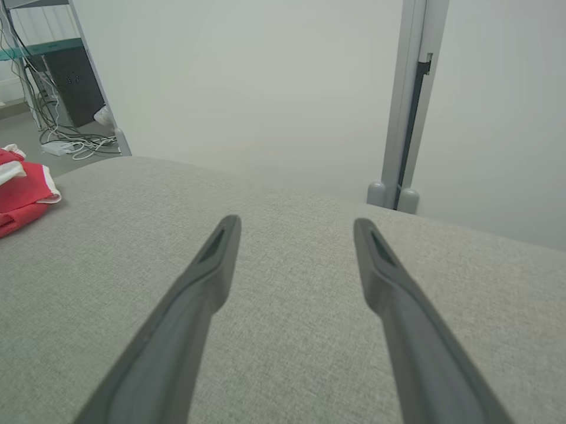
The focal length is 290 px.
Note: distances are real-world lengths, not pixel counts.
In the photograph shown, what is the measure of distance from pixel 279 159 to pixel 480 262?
0.557 m

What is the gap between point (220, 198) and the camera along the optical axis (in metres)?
0.383

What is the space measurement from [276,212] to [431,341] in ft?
0.950

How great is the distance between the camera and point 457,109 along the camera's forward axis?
0.474m

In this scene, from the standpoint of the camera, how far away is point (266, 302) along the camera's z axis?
230mm

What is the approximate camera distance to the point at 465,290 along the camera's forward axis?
0.226 metres

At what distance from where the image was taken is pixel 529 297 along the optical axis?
0.710ft

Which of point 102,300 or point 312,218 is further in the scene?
point 312,218

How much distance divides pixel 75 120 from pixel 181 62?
4.829 feet

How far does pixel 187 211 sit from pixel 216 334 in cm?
18.4

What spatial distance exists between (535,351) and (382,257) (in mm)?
185

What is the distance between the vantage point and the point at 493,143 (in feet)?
1.534

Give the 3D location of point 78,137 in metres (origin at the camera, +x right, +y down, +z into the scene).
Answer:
(-1.179, -0.430, 1.691)

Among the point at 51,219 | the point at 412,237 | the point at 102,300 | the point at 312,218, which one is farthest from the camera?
the point at 51,219

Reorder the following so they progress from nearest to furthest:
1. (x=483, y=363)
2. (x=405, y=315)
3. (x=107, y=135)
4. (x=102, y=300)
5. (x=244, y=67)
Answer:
(x=405, y=315), (x=483, y=363), (x=102, y=300), (x=244, y=67), (x=107, y=135)

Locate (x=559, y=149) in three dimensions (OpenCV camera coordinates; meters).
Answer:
(0.439, -0.100, 0.418)

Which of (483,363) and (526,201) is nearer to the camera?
(483,363)

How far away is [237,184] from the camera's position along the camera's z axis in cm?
43.0

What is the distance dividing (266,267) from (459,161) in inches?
17.74

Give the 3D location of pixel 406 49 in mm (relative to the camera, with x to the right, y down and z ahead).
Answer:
(210, -277, 471)

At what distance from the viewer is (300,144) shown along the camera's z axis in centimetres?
68.7

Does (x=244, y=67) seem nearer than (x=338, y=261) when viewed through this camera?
No

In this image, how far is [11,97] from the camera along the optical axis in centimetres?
223.3
